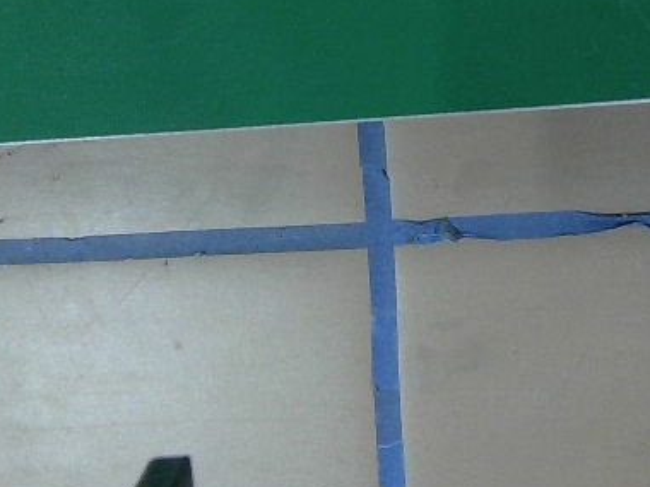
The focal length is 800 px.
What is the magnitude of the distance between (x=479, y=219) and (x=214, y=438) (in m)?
0.14

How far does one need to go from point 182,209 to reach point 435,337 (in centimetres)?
10.9

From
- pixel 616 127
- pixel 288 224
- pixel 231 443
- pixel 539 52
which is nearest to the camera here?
pixel 539 52

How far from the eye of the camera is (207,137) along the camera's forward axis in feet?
0.99

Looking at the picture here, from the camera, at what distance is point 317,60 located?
221mm

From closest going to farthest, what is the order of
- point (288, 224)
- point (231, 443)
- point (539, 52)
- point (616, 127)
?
point (539, 52) < point (616, 127) < point (288, 224) < point (231, 443)

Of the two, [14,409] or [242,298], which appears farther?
[14,409]

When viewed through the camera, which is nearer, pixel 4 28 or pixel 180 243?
pixel 4 28

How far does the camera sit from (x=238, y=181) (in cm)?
30.3

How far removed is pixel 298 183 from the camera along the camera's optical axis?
11.82 inches

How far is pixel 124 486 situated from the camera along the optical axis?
335 mm

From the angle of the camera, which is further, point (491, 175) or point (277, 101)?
point (491, 175)

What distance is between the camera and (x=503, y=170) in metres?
0.29

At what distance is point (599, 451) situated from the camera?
30.9 centimetres

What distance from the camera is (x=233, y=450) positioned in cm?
32.6

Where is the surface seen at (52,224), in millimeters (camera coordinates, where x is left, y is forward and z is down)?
(105, 315, -8)

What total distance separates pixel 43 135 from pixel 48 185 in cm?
8.1

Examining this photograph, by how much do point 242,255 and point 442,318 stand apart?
0.08m

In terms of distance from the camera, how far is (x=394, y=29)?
0.22 m

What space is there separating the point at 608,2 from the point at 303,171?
0.13 meters

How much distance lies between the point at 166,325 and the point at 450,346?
0.363ft

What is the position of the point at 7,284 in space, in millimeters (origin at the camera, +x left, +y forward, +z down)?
(124, 323, 16)

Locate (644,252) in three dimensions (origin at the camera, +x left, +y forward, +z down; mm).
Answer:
(-118, 291, 3)
